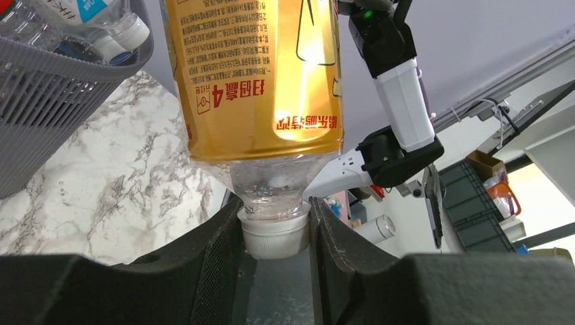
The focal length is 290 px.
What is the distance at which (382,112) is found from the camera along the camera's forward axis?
0.82 m

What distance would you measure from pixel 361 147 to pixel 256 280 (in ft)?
1.21

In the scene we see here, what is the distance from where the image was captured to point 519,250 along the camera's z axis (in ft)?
6.69

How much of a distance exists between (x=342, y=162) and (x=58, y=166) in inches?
18.52

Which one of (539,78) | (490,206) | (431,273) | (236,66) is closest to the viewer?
(431,273)

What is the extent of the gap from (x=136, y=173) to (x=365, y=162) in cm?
42.9

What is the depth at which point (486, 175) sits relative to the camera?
2.48 metres

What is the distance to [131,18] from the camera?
25.6 centimetres

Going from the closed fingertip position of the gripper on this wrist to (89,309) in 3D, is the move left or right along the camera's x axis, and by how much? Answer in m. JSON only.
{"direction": "left", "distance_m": 0.018}

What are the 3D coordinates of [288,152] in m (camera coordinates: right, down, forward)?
(-0.001, -0.005, 0.101)

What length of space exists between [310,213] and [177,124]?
664 mm

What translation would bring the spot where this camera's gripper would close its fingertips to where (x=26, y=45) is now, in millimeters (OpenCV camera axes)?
(-168, -99, 45)

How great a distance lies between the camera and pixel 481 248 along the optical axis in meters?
2.08

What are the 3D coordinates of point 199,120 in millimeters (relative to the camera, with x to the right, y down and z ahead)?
(-32, -16, 104)

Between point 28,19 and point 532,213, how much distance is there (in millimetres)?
2981

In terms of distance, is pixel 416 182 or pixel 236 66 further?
pixel 416 182

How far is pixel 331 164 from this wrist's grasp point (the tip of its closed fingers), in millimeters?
422

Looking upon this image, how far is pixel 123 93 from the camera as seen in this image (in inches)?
24.79

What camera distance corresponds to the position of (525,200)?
237.2 centimetres

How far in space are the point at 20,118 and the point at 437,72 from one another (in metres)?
0.78

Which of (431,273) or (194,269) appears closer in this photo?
(431,273)

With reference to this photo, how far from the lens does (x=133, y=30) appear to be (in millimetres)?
260

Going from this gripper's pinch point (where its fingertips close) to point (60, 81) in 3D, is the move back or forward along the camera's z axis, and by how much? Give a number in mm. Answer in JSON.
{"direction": "forward", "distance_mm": 86}

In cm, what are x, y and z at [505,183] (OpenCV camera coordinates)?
(172.9, 13.7, 233.8)

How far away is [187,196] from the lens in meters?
0.62

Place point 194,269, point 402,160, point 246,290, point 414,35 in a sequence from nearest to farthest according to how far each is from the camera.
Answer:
point 194,269 → point 402,160 → point 246,290 → point 414,35
